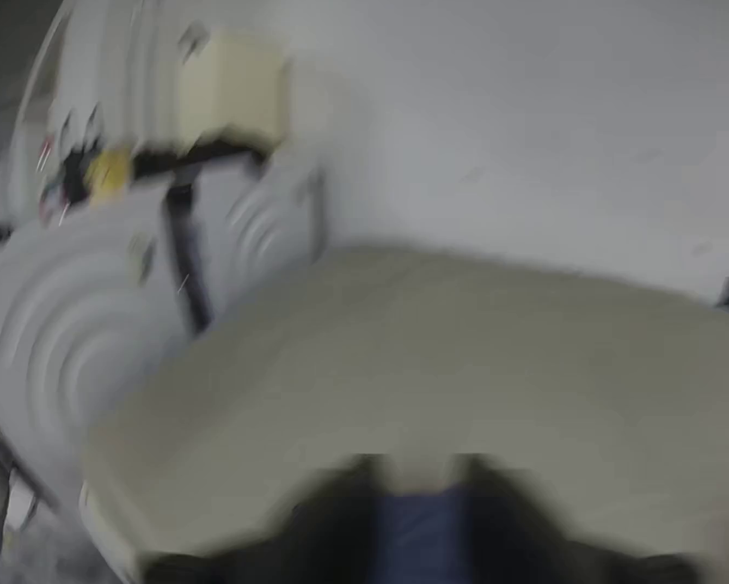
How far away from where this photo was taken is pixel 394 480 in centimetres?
34.0

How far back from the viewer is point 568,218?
3.067 feet

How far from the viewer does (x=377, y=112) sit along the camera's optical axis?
109.4 cm

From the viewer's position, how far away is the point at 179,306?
29.14 inches

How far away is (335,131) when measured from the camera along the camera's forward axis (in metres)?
1.199

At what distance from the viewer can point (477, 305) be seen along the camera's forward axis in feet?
2.425

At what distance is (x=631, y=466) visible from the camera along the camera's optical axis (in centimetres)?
27.6

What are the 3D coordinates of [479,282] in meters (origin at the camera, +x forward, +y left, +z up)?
(0.871, -0.337, 0.032)

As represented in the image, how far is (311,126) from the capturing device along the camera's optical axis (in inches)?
48.48

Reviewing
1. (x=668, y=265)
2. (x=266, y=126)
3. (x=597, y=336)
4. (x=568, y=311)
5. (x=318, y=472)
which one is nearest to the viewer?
(x=318, y=472)

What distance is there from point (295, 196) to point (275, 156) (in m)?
0.294

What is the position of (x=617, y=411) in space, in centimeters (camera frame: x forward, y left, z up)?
(37.3, -42.1, -19.6)

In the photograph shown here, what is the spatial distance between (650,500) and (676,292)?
42.40 inches

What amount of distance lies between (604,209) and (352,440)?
1.107 meters

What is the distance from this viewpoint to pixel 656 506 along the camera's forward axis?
205mm

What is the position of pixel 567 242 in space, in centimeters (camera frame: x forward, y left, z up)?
(96.6, -73.4, 20.3)

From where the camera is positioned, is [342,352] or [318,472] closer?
[318,472]

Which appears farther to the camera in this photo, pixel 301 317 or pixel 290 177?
pixel 290 177

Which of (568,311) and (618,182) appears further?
(618,182)

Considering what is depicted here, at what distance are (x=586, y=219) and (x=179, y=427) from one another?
1.293 metres

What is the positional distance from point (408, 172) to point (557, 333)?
821 mm

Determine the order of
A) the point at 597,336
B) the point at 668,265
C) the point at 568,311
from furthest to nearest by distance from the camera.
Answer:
the point at 668,265, the point at 568,311, the point at 597,336

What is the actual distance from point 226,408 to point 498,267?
897 millimetres
